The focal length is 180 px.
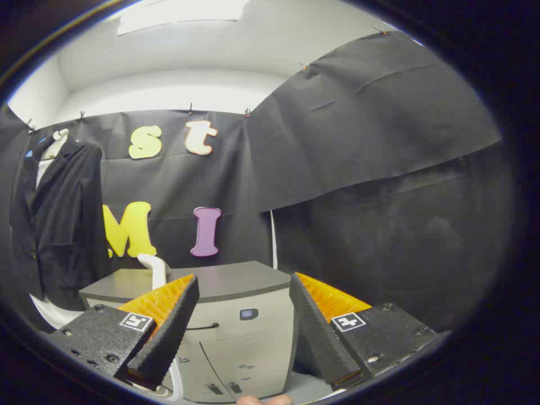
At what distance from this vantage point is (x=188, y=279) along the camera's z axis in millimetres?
124

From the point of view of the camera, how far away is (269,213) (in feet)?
3.579

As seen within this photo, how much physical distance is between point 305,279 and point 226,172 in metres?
1.021

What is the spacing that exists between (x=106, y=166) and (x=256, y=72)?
1.580 meters

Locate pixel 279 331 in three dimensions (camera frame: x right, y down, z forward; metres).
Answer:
(0.032, 0.320, 0.294)

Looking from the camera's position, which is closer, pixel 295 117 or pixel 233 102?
pixel 295 117

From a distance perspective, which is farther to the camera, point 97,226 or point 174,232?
point 174,232

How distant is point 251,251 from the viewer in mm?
1012

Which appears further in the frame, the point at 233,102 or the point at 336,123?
the point at 233,102

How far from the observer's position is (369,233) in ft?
1.754

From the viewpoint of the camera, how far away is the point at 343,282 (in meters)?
0.612

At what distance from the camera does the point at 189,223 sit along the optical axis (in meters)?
0.894

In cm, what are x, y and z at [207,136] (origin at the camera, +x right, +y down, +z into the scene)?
(-38.4, -48.8, 103.6)

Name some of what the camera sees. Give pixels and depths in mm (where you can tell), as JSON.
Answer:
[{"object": "white shirt", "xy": [46, 163]}, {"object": "white hose", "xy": [175, 382]}, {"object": "grey cabinet", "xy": [226, 332], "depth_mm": 269}, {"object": "white curved handle", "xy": [157, 270]}, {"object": "dark jacket", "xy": [58, 225]}]

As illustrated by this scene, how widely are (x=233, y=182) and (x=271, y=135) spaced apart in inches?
15.70

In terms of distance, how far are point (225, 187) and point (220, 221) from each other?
23.6 cm

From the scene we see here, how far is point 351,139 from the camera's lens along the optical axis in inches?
20.16

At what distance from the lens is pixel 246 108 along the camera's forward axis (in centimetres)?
125.9
